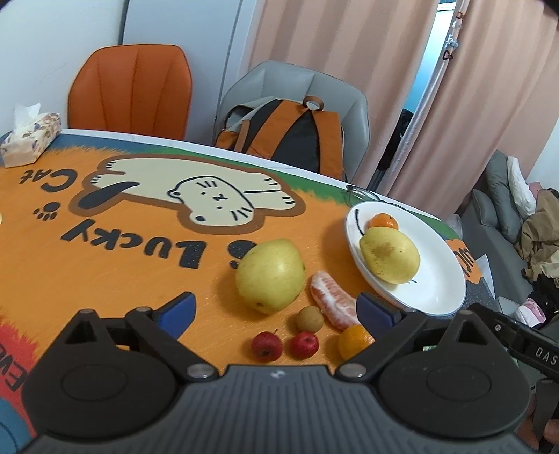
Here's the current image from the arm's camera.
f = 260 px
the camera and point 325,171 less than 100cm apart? Yes
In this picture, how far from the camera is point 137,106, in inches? 31.1in
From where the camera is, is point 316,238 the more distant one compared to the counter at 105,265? Yes
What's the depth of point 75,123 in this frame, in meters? 0.657m
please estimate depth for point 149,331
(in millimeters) 76mm
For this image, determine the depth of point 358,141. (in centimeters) 71.0cm
